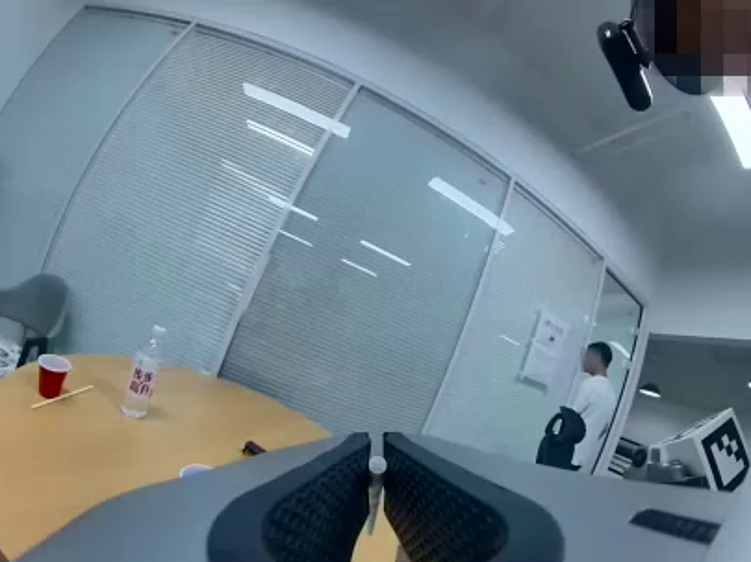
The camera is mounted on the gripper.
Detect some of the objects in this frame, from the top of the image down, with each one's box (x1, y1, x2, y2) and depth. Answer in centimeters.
- white paper poster: [521, 308, 569, 388], 167.2 cm
- clear plastic bottle: [121, 325, 165, 419], 52.7 cm

